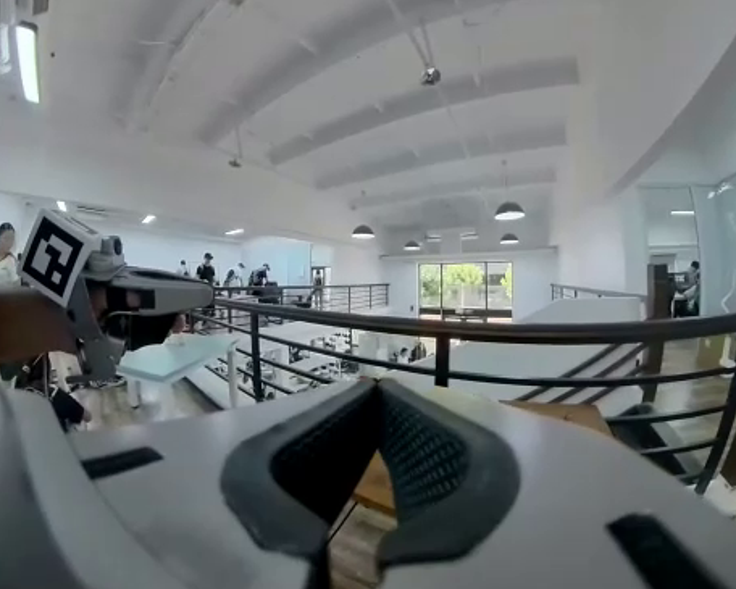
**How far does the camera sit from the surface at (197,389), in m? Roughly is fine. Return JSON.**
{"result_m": 2.21}

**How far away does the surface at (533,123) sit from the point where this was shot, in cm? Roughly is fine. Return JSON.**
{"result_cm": 289}

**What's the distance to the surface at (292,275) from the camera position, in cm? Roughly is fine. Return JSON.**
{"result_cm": 597}

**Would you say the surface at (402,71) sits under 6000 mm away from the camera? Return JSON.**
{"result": true}

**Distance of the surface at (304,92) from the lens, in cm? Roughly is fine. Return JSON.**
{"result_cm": 263}

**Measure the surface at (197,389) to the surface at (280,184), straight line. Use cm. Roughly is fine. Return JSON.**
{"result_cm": 454}

